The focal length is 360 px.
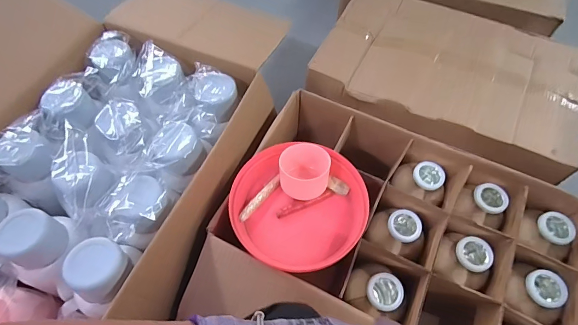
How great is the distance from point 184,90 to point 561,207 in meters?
0.76

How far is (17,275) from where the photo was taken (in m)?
0.57

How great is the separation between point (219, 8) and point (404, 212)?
60.7 cm

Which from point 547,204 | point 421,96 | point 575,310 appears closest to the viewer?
point 575,310

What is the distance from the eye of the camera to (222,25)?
0.82 m

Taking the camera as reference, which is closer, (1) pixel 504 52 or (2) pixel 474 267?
(2) pixel 474 267

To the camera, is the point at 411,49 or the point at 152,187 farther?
the point at 411,49

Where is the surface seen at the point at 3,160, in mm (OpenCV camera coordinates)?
(-506, -3, 631)

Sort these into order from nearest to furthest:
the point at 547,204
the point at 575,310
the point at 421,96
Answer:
1. the point at 575,310
2. the point at 547,204
3. the point at 421,96

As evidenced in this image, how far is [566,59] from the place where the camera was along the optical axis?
811mm

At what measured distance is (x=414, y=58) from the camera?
83.1 cm

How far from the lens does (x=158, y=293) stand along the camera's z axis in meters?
0.59

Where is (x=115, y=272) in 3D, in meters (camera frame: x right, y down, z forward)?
(-0.269, 0.171, 0.552)

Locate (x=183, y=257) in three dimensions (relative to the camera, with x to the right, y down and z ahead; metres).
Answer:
(-0.185, 0.167, 0.622)

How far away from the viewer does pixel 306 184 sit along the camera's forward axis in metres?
0.61

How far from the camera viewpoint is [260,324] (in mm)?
290

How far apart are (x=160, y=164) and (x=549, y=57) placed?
34.87 inches

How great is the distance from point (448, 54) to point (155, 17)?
67.5 cm

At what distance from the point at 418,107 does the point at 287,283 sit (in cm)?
45.7

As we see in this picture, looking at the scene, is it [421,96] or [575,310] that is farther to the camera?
[421,96]

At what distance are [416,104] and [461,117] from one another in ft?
0.31

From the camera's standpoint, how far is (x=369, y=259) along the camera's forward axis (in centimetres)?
64.6

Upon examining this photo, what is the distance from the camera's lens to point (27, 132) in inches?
25.75
